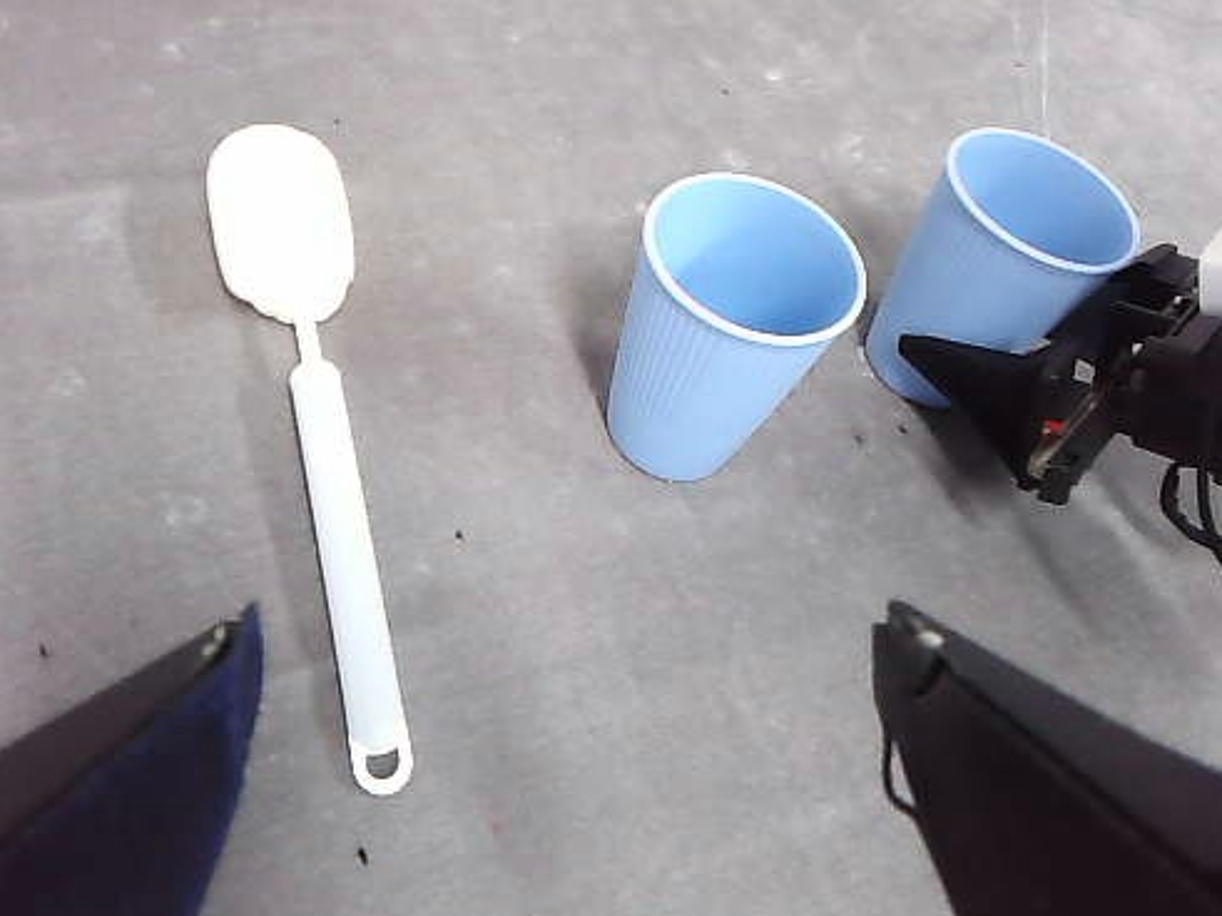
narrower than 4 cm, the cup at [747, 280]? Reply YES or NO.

NO

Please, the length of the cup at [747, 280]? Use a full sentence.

From one end to the other, the cup at [747, 280] is roughly 11.7 cm.

